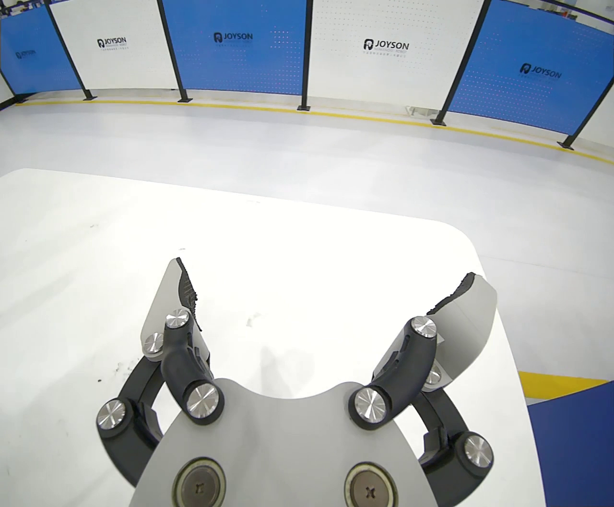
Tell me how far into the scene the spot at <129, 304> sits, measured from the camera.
Approximately 0.29 m.
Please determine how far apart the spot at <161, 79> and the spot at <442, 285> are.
Approximately 3.08 m.
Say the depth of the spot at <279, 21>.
Approximately 1.86 m.
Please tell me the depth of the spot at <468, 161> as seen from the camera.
Approximately 1.79 m.
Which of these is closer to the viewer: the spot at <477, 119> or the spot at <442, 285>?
The spot at <442, 285>.
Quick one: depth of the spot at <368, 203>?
Approximately 1.41 m.
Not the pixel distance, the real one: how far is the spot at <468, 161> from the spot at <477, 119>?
Approximately 0.77 m.
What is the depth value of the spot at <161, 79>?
Approximately 2.30 m.
